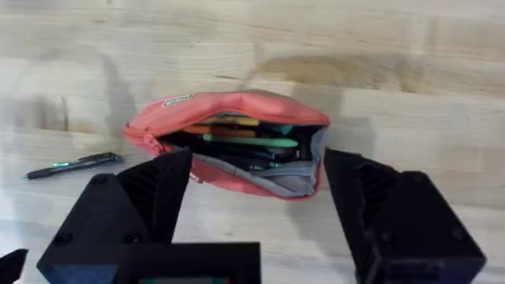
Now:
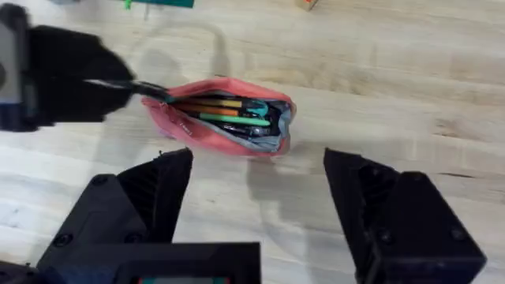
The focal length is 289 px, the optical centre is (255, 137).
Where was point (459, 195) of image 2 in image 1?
out of view
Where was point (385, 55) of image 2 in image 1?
[447, 35]
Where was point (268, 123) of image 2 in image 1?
[295, 143]
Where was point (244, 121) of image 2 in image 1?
[262, 143]
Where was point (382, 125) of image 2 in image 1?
[440, 132]
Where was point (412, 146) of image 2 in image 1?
[477, 155]
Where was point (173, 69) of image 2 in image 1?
[158, 71]
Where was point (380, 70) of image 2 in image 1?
[440, 57]
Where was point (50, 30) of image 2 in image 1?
out of view
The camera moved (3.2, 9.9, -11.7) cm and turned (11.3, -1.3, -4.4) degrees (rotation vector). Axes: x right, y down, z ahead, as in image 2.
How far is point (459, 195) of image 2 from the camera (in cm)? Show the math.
Same point in image 1: out of view, so can't triangulate
Depth by eye ≈ 44.5 cm
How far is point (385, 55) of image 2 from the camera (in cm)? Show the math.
Same point in image 1: (447, 35)
Lens distortion: small
Without the rotation = (447, 35) rotated by (-11.3, 1.3, 4.4) degrees = (453, 109)
Shift in x = 453 - 385 = 68 px
Pixels from centre = 453 - 255 = 198 px
Depth = (focal length * move right - pixels from centre * move ahead) / shift = (289 * 3.2 - 198 * (-11.7)) / 68 = (924.8 - (-2316.6)) / 68 = 3241.4 / 68 = 47.7 cm
